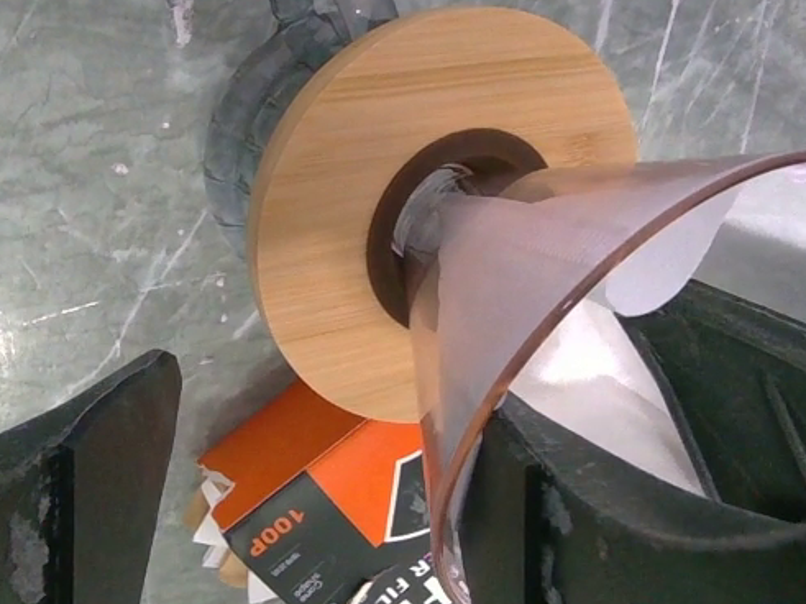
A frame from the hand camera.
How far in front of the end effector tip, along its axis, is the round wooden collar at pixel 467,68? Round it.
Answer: roughly 7 cm
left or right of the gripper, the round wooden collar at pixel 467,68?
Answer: right
